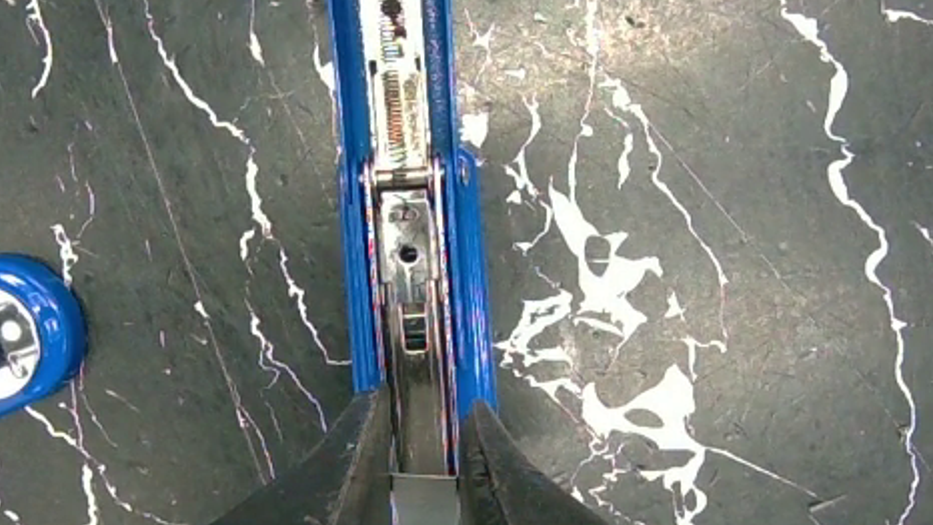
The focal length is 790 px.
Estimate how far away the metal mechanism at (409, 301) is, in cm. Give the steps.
Real size ≈ 1.5 cm
Opposite edges: (374, 304), (446, 299)
Size in the image = √((446 − 374)² + (304 − 299)²) = 72 px
Distance = focal length × real size / size in the image = 790 × 1.5 / 72 = 16.5 cm
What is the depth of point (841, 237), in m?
0.185
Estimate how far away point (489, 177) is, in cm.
18.4
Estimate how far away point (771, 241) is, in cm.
18.6
